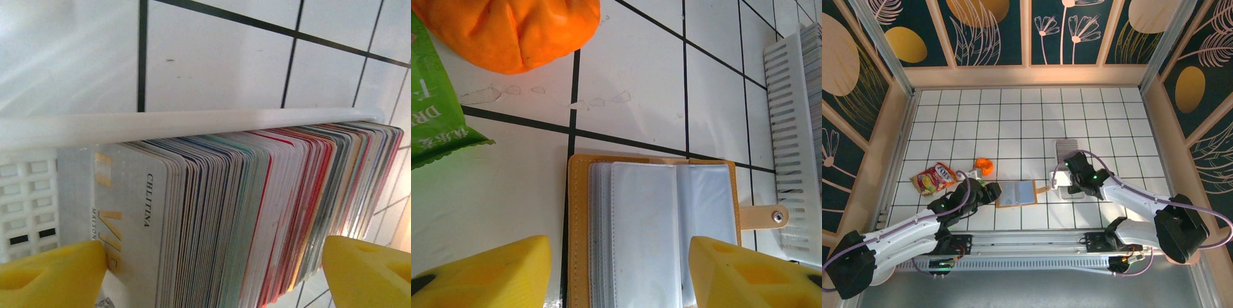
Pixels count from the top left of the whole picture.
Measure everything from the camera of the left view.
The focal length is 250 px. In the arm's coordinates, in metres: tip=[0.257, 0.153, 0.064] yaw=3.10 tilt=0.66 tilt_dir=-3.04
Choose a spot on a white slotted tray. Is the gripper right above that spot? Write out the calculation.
White slotted tray: pixel (26, 192)
Spot straight below the gripper: (149, 194)
Error right in the picture ≈ -0.050 m
Error up in the picture ≈ 0.020 m
Picture right, in the arm's axes = (cos(yaw), sin(yaw)) = (cos(3.10), sin(3.10)) = (-0.999, 0.042)
Picture up, in the arm's axes = (-sin(yaw), cos(yaw)) = (-0.042, -0.999)
Move = error right × picture right + error up × picture up = -0.050 × (-0.999, 0.042) + 0.020 × (-0.042, -0.999) = (0.049, -0.022) m
New position = tip + move = (0.257, 0.153) + (0.049, -0.022) = (0.306, 0.131) m
Distance to move = √(0.049² + (-0.022)²) = 0.054 m
Lined up (within 0.02 m)? 0.054 ≥ 0.02, so no
